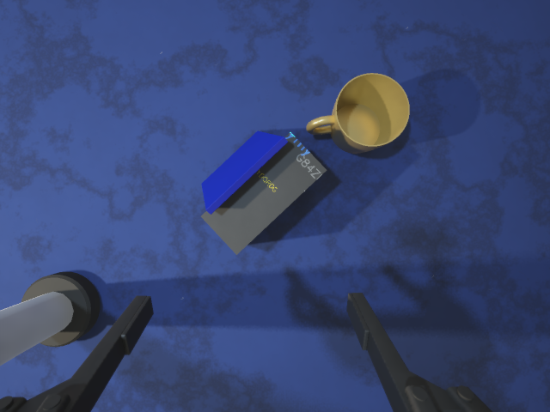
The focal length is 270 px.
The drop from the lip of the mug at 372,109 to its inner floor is 0.063 m.
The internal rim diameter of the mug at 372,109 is 0.076 m.
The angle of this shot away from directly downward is 1 deg.
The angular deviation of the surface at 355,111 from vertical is 90 deg.
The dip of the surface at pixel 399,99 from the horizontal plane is 87 deg.
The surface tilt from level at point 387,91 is 86 deg.
